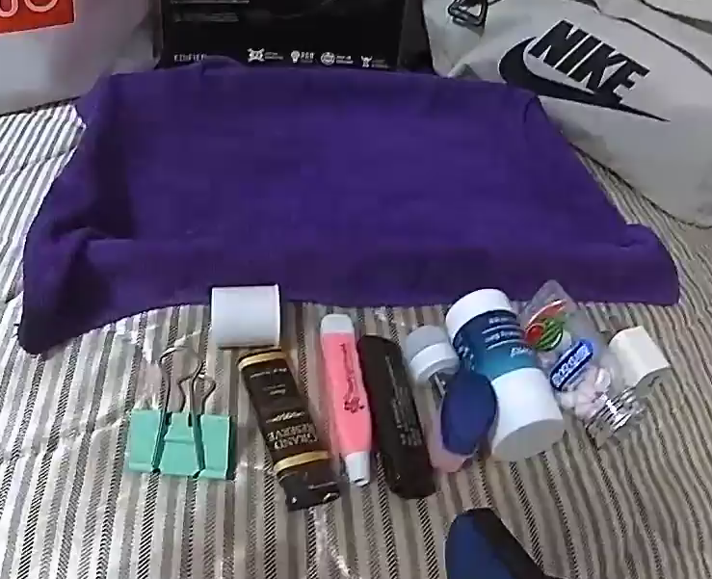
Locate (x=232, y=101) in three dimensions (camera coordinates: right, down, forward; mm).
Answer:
(-86, -141, 419)

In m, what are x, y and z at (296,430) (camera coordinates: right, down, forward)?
(-0.024, 0.058, 0.240)

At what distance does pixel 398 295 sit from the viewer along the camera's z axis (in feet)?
1.011

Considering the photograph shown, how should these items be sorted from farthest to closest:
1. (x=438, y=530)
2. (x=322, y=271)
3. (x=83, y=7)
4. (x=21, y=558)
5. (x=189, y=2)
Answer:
(x=189, y=2)
(x=83, y=7)
(x=322, y=271)
(x=438, y=530)
(x=21, y=558)

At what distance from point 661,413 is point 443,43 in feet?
1.172

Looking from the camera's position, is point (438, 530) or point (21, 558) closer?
point (21, 558)

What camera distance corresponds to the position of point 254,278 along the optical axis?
289mm

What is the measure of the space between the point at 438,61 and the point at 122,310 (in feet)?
1.243

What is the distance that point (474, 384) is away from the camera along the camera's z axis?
0.241 metres

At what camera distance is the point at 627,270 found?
1.074ft

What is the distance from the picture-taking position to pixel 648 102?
0.402 m

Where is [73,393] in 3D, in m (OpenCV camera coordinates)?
(-0.127, 0.047, 0.244)

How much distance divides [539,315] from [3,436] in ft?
0.853

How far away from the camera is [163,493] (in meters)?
0.218

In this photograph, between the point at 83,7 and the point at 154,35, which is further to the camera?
the point at 154,35

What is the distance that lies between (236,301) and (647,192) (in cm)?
35.9

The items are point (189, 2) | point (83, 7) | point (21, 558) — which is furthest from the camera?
point (189, 2)

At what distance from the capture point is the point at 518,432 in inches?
9.37

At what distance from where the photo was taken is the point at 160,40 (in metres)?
0.473

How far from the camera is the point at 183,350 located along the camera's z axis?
10.71 inches

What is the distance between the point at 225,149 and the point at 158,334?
16.6 cm

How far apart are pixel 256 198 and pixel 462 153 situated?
16.6cm

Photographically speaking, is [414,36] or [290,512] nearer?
[290,512]
